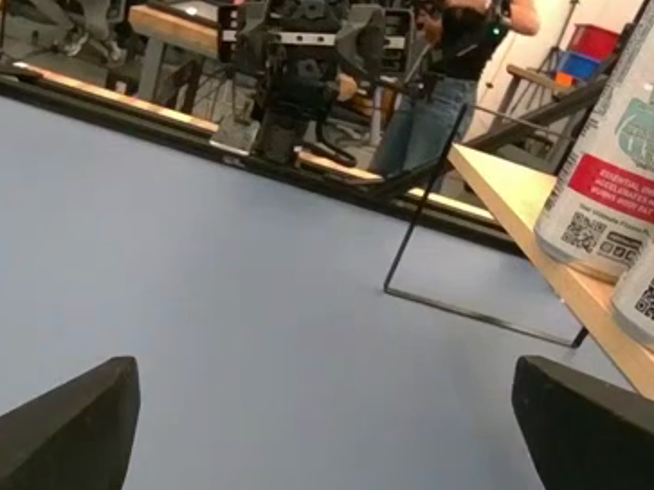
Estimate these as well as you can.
depth from camera for the point at (x=442, y=265)
[A] 28.3 inches
[B] 90.9 inches
[C] 50.7 inches
[A] 28.3 inches

Need depth of the point at (x=480, y=348) from the camera.
[A] 118.9 inches
[B] 67.7 inches
[C] 21.9 inches
[D] 38.5 inches
[C] 21.9 inches

Checking: how far is the point at (x=375, y=393) from my camera right now?
[A] 51.7 inches
[B] 24.7 inches
[C] 17.0 inches
[D] 35.7 inches
[C] 17.0 inches

I'd like to know the distance between the point at (x=442, y=265) and the point at (x=375, y=393).
[A] 12.4 inches
[B] 7.7 inches
[A] 12.4 inches

